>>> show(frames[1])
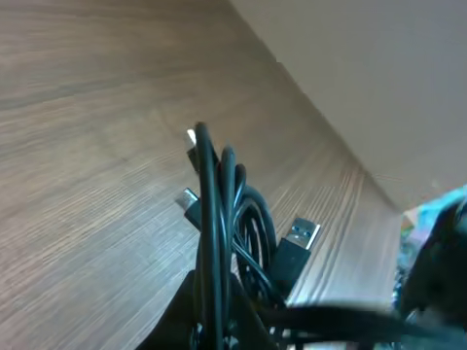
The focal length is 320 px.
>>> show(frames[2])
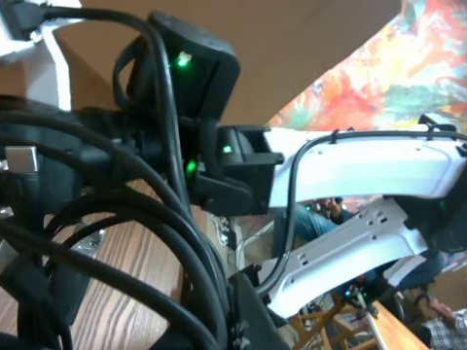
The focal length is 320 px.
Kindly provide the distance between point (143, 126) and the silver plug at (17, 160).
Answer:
Somewhere around 9.7 cm.
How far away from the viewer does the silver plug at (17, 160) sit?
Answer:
Depth: 13.4 cm.
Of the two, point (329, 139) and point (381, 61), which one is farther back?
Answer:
Point (381, 61), by depth.
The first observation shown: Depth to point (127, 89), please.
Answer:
I'd estimate 41.3 cm.
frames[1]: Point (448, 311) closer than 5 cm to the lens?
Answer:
No
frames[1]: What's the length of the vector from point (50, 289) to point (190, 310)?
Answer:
Around 23.8 cm, point to point.
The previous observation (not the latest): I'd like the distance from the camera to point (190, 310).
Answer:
Its depth is about 6.7 cm.
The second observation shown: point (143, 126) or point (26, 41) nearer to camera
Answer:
Closer: point (26, 41)
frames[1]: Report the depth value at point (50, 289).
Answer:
It's 24.8 cm away.
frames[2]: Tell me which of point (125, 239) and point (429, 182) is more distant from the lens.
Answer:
It's point (125, 239).
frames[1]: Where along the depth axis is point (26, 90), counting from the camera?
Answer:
31.9 cm.
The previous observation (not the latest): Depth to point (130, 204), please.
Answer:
Approximately 33.4 cm.
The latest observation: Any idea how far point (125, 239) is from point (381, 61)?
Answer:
roughly 231.6 cm
